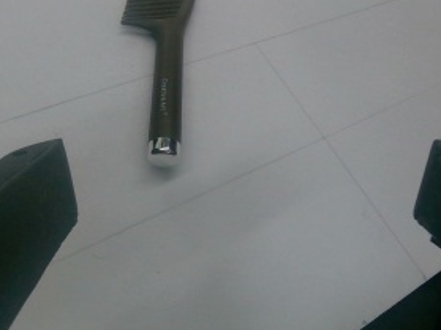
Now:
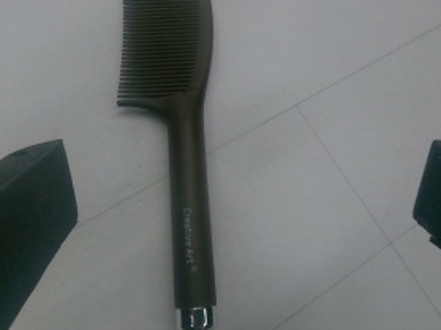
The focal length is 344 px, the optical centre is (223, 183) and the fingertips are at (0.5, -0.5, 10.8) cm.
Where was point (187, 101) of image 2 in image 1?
[173, 22]
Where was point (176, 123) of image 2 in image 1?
[163, 38]
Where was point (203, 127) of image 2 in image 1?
[183, 43]
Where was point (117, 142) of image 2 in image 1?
[117, 49]
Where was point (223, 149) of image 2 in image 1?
[198, 62]
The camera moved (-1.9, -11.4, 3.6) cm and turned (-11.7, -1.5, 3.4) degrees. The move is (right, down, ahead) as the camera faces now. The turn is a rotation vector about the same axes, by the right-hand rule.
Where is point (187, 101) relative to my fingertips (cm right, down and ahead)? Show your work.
Same point in image 1: (173, 22)
Lens distortion: small
With the camera's turn undone = (173, 22) rotated by (11.7, 1.5, -3.4) degrees = (163, -70)
Shift in y = -70 - 101 = -171 px
Pixels from centre = -70 - 183 = -253 px
Depth = (focal length * move down - pixels from centre * move ahead) / shift = (344 * (-11.4) - (-253) * 3.6) / (-171) = (-3921.6 - (-910.8)) / (-171) = -3010.8 / (-171) = 17.6 cm
Right of the camera = (x - centre x) * depth / focal length = (187 - 223) * 17.6 / 344 = -1.8 cm
Down from the camera = (y - centre y) * depth / focal length = (101 - 183) * 17.6 / 344 = -4.2 cm
Offset = (right, down, depth) - fingertips = (-1.8, -4.2, 17.6) - (0.5, -0.5, 10.8) = (-2.3, -3.7, 6.8) cm
Would closing now pinch that exact spot? no
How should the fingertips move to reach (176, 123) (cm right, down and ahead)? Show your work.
Same point in image 1: (163, 38)
Lens distortion: small
With the camera's turn undone = (163, 38) rotated by (11.7, 1.5, -3.4) degrees = (154, -49)
Shift in y = -49 - 123 = -172 px
Pixels from centre = -49 - 183 = -232 px
Depth = (focal length * move down - pixels from centre * move ahead) / shift = (344 * (-11.4) - (-232) * 3.6) / (-172) = (-3921.6 - (-835.2)) / (-172) = -3086.4 / (-172) = 17.9 cm
Right of the camera = (x - centre x) * depth / focal length = (176 - 223) * 17.9 / 344 = -2.4 cm
Down from the camera = (y - centre y) * depth / focal length = (123 - 183) * 17.9 / 344 = -3.1 cm
Offset = (right, down, depth) - fingertips = (-2.4, -3.1, 17.9) - (0.5, -0.5, 10.8) = (-2.9, -2.6, 7.1) cm
Would closing now pinch that exact spot? no
